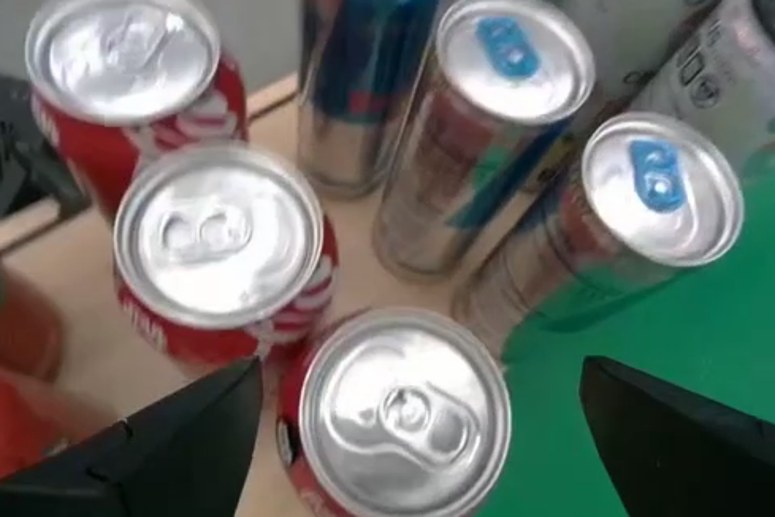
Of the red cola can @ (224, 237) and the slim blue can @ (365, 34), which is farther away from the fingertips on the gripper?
slim blue can

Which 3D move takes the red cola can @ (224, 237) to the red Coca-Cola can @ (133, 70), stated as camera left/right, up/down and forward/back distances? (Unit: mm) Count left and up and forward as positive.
[29, 49, 10]

